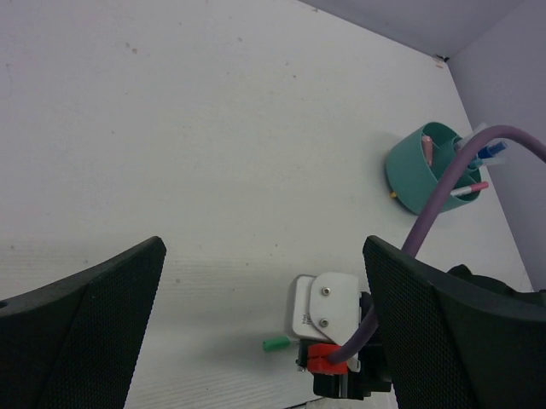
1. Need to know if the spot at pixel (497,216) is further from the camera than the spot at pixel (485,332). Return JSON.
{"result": true}
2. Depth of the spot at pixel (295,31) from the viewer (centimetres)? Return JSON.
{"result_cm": 63}
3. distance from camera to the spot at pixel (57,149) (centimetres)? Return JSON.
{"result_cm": 35}
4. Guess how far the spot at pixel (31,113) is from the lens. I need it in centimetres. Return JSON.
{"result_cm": 35}
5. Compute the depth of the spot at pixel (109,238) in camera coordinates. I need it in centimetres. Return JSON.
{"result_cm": 34}
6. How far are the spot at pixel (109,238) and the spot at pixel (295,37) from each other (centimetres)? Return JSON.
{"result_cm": 49}
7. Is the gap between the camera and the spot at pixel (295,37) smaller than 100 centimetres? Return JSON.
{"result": true}
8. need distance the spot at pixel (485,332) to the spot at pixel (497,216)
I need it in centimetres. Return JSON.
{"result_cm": 81}
